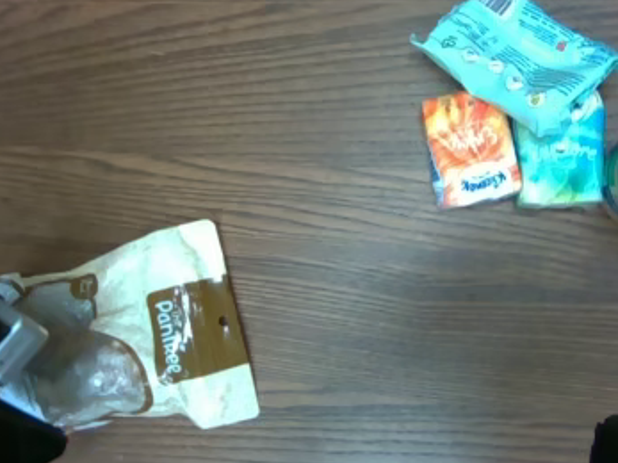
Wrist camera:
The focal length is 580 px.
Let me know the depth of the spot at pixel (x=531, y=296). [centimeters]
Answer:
39.6 cm.
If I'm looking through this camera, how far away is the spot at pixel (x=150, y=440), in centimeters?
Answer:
46.3 cm.
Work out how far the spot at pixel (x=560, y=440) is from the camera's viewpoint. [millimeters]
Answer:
392 mm.
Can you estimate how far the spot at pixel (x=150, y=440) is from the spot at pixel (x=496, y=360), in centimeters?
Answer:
27.5 cm.
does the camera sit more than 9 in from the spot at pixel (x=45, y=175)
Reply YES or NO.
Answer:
YES.
